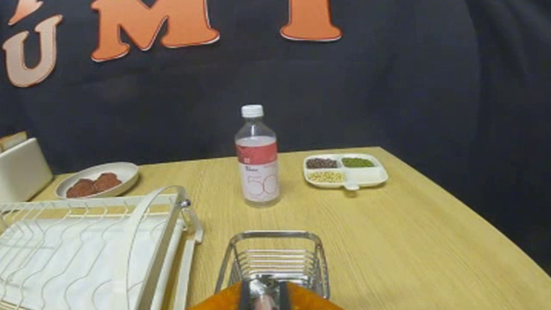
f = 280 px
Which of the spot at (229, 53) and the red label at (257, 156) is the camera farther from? the spot at (229, 53)
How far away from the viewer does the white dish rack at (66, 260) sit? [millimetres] roughly 285 millimetres
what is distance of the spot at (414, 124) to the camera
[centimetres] roughly 69.0 centimetres
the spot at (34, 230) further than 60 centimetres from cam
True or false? false
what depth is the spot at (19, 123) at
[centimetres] roughly 59.8 centimetres
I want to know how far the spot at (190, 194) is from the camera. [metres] roughly 0.483 metres
